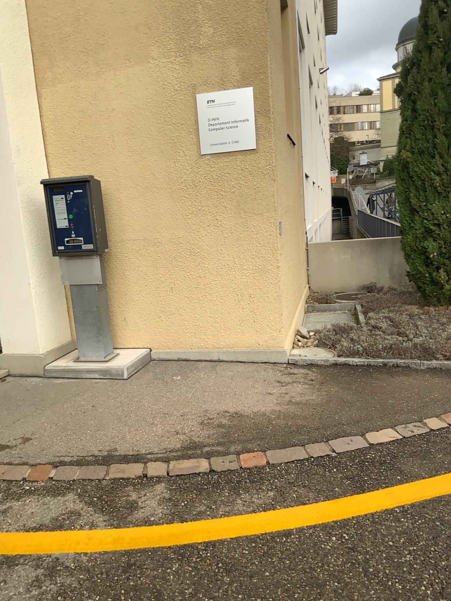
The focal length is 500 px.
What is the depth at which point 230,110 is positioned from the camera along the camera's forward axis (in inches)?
171

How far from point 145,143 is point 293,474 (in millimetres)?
3151

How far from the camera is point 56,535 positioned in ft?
7.44

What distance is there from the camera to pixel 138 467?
297cm

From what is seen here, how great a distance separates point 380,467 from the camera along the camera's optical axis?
114 inches

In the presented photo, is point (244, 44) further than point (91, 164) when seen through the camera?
No

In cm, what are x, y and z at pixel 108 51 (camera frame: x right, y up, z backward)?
(-104, 217, -448)

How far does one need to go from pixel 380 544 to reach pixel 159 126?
12.1ft

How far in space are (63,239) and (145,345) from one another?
1273 mm

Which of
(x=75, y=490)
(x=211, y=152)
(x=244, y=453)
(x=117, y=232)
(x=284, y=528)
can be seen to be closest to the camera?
(x=284, y=528)

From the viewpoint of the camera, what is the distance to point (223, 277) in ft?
15.2

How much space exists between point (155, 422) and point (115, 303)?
5.54 ft

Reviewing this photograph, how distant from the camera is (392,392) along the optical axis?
152 inches

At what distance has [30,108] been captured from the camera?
4508 millimetres

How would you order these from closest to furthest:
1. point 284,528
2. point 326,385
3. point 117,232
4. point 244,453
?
point 284,528 → point 244,453 → point 326,385 → point 117,232

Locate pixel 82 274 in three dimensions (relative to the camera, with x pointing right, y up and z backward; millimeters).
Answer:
(-1302, 176, -4570)

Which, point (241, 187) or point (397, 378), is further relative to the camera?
point (241, 187)

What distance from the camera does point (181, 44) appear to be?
4336mm

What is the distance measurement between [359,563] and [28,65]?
4.64 m

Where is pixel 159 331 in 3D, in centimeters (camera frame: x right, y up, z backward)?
(-63, -36, -484)

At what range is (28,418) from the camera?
12.2 feet

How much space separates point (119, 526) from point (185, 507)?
1.11 ft

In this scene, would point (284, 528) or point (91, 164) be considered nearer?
point (284, 528)
